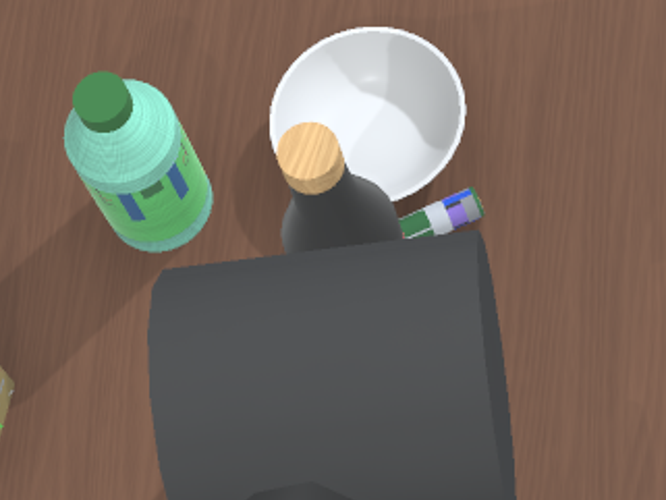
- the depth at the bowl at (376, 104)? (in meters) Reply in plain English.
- From where the picture was taken, the bowl at (376, 104) is about 1.39m away.
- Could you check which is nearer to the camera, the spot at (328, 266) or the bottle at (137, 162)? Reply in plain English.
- Between the bottle at (137, 162) and the spot at (328, 266), the nearer to the camera turns out to be the spot at (328, 266).
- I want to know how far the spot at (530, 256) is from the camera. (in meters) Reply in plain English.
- The spot at (530, 256) is at a depth of 1.34m.
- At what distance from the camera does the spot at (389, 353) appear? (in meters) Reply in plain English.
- In this image, the depth of the spot at (389, 353) is roughly 0.82m.
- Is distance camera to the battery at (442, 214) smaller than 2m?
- yes
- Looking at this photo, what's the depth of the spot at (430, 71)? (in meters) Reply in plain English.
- Seen from the camera, the spot at (430, 71) lies at a depth of 1.37m.
